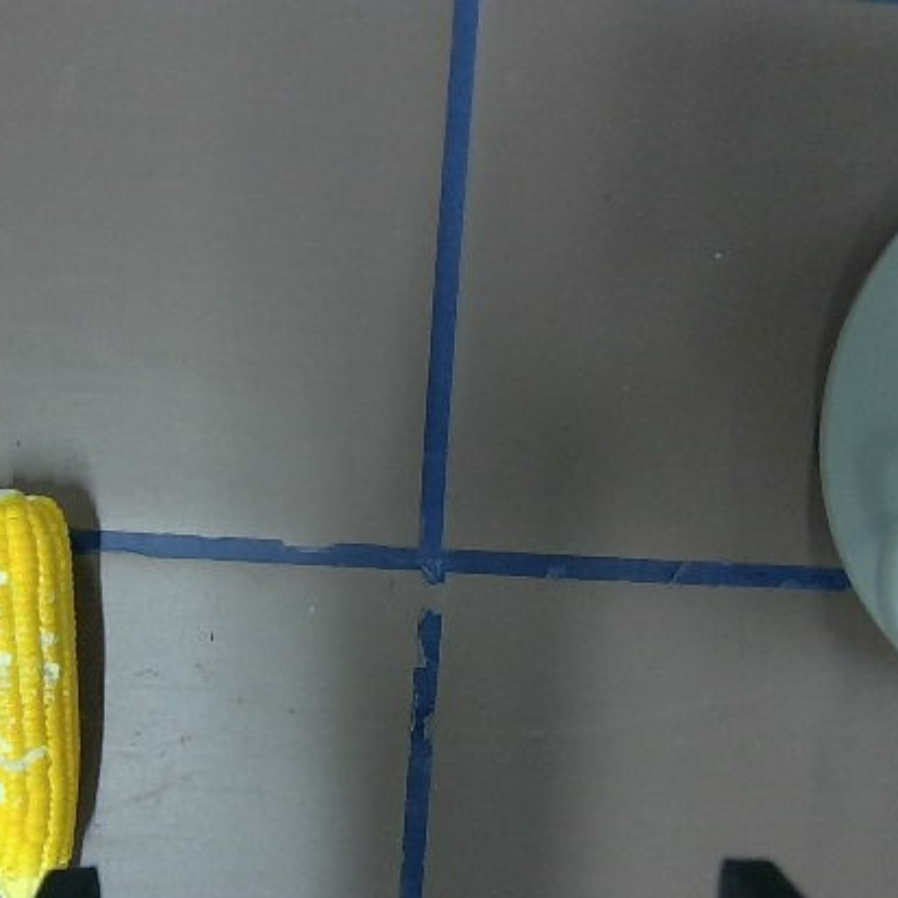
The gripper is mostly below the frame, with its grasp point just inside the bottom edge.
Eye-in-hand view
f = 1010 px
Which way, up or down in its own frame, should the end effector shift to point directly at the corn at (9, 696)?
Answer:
down
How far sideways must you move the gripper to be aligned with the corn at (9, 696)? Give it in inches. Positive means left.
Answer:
5.3
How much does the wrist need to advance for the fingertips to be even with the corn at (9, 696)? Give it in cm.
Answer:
22.0
